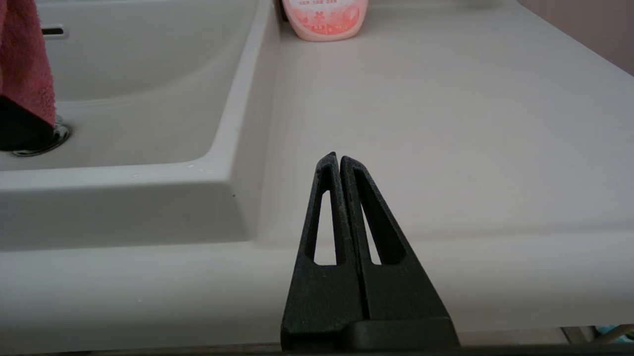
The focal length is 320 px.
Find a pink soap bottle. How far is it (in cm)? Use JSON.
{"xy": [327, 20], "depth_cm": 38.8}
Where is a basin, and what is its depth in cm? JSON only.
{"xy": [164, 63], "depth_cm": 41.7}
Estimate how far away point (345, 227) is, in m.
0.091
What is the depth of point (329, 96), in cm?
32.2
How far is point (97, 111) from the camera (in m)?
0.421
